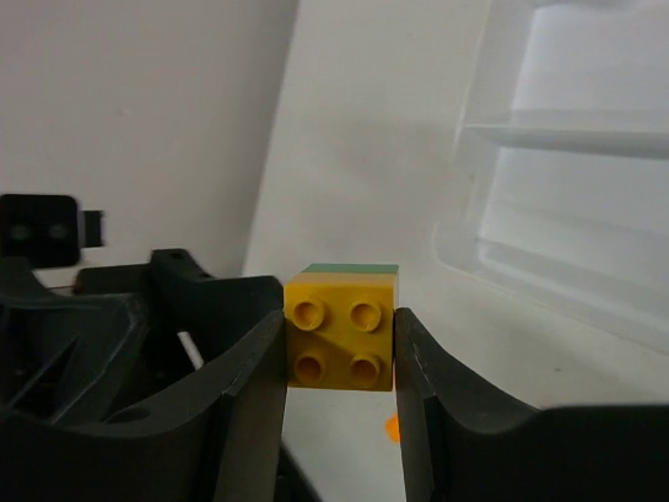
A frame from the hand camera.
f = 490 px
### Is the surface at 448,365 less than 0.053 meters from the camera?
no

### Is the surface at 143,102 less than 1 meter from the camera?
yes

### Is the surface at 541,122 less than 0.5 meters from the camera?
yes

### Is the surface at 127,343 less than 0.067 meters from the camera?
no

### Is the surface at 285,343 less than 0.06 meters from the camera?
no

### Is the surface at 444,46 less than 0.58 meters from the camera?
yes

